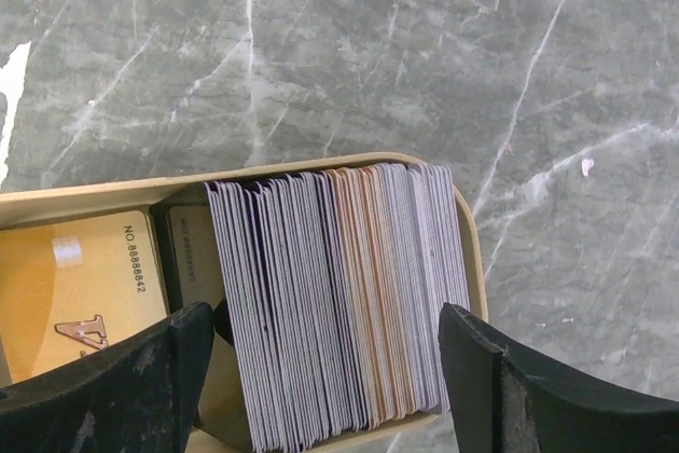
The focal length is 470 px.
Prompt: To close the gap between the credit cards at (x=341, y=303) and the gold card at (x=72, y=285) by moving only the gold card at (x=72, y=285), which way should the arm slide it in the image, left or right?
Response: right

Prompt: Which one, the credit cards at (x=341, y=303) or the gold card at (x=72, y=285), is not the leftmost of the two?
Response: the credit cards

